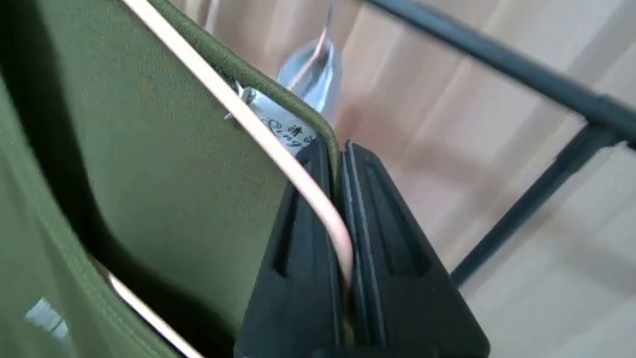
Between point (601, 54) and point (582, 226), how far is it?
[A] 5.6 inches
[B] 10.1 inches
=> B
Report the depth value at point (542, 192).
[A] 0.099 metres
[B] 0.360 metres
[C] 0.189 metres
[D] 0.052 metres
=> B
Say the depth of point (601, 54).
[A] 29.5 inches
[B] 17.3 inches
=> B
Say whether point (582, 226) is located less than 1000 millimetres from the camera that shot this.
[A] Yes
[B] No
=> A
